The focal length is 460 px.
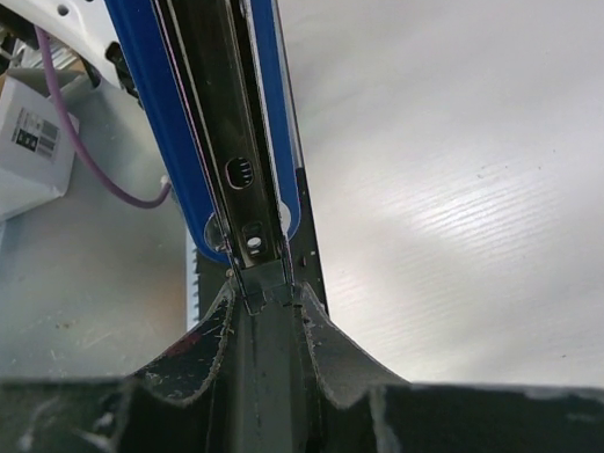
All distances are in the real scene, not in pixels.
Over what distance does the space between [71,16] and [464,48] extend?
0.938 feet

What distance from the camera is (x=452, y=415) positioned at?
3.3 centimetres

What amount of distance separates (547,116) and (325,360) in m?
0.286

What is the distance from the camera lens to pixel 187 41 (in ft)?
0.261

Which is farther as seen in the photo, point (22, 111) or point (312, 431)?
point (22, 111)

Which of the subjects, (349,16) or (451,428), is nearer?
(451,428)

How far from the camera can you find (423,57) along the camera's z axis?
37.3 centimetres

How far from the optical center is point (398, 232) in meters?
0.324

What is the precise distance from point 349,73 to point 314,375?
37.1 centimetres

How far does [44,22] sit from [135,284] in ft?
0.782

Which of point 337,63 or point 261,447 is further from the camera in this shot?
point 337,63

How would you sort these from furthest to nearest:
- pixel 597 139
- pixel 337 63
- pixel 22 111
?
pixel 22 111 > pixel 337 63 > pixel 597 139

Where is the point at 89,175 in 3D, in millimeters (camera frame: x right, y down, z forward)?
(-267, -64, 558)

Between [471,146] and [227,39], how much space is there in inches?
10.79

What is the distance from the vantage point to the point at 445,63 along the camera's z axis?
14.16 inches

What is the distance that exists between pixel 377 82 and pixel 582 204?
0.188 m

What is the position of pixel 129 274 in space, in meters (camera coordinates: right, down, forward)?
(-0.173, 0.048, 0.446)

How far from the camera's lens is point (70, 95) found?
67.2 centimetres

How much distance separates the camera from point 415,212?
32.2cm

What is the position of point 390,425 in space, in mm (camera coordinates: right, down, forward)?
(7, 16, 36)

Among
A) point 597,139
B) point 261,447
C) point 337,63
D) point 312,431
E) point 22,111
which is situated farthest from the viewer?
point 22,111

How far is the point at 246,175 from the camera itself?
0.102 metres

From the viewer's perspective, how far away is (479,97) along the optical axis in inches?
13.11
